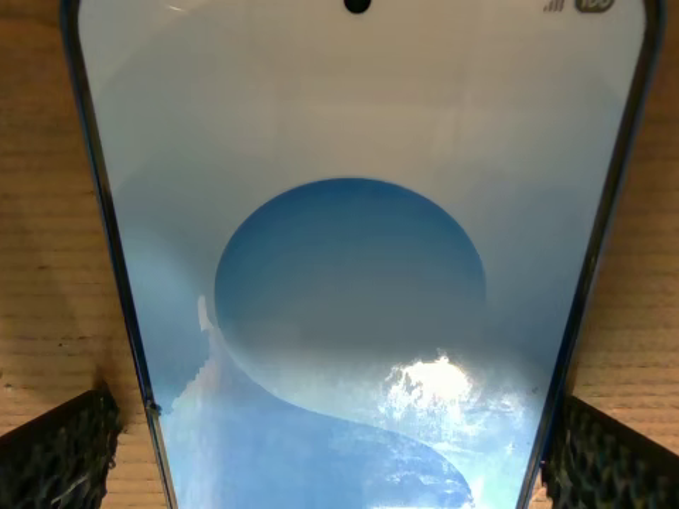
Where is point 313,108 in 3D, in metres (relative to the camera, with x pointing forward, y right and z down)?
(0.065, -0.004, -0.021)

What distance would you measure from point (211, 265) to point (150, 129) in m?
0.023

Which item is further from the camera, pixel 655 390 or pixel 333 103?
pixel 655 390

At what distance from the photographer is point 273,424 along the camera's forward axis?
0.087 m

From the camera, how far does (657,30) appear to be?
0.065 metres

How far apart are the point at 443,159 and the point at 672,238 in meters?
0.044

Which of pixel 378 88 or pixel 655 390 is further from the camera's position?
pixel 655 390

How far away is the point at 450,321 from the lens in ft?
0.258

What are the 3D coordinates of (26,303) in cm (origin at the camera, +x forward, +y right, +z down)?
(8.3, -5.8, 0.9)

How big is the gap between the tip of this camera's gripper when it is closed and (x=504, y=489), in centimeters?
4.0

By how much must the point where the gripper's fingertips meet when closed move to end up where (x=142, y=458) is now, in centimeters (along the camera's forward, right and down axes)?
(0.6, -4.1, 1.2)

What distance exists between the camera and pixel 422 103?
65mm

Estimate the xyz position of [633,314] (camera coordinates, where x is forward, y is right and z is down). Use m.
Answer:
(0.085, 0.054, 0.011)

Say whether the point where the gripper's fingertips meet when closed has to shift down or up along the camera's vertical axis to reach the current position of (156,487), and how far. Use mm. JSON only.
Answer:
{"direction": "down", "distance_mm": 20}

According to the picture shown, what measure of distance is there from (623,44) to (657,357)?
0.060 m

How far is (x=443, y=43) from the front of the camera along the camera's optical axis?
6.1cm

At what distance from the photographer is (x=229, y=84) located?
6.4 cm

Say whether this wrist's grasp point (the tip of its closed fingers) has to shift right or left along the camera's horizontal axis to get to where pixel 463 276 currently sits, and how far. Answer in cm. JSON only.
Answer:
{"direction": "right", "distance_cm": 2.3}

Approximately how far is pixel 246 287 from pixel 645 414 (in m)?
0.086

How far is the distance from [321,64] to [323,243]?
2.6 cm

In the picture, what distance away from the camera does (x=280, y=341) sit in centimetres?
8.0

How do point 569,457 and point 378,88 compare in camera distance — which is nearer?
point 378,88

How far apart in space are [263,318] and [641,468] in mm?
61

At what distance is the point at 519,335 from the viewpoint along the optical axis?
81 mm

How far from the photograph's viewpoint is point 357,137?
66 mm
